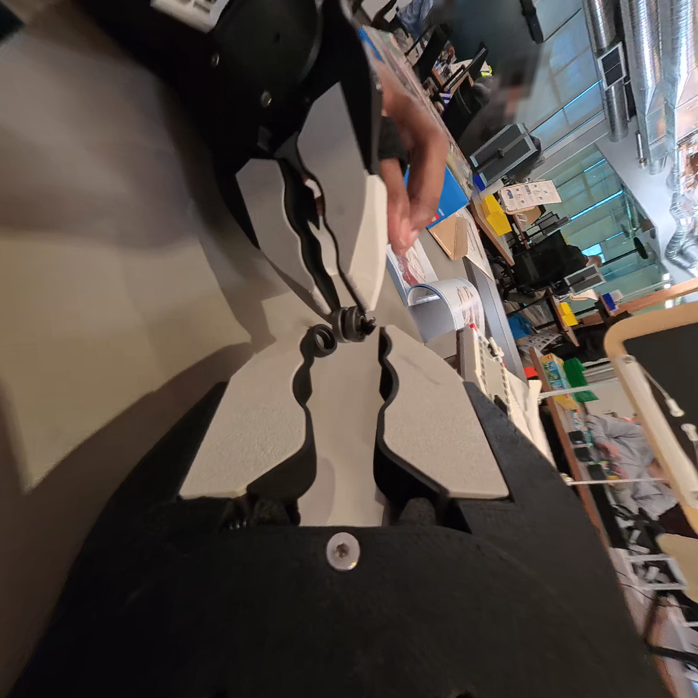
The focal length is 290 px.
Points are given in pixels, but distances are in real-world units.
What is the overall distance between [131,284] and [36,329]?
41 millimetres

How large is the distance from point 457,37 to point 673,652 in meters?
5.67

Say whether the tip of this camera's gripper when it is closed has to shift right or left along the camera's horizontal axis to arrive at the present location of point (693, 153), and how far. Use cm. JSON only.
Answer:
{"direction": "right", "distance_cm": 512.5}

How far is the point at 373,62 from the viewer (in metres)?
0.12

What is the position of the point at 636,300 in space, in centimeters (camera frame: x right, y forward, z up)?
(482.9, 492.7, 81.7)

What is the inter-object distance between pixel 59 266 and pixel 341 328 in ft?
0.40

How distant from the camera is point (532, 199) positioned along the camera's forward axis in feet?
8.55

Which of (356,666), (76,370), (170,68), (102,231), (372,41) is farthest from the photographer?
(372,41)

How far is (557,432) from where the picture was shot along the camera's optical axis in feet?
4.74

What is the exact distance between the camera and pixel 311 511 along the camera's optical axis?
0.17m

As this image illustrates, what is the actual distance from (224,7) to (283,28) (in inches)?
1.48

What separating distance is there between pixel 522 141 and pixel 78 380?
2313mm

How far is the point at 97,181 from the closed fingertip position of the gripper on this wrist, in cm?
14.9

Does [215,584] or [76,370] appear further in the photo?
[76,370]

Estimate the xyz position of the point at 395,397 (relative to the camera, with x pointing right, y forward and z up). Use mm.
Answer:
(14, 87, -14)

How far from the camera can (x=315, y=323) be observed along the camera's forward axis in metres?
0.23

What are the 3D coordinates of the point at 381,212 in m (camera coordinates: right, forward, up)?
(0.014, 0.127, 0.060)

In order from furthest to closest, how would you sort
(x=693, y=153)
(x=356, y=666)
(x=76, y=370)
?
(x=693, y=153)
(x=76, y=370)
(x=356, y=666)

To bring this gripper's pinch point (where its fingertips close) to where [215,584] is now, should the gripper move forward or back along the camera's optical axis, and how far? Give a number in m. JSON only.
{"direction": "back", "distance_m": 0.099}

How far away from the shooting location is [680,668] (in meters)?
1.12

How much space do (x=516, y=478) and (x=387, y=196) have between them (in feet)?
0.42

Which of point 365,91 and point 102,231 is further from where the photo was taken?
point 102,231

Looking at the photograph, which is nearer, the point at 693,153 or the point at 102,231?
the point at 102,231

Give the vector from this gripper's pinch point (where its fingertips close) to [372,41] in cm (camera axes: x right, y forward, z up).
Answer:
(3.1, 22.4, 37.8)

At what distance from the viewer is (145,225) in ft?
0.52

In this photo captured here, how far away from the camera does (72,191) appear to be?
13.9 cm

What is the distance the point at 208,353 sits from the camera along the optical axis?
0.16 metres
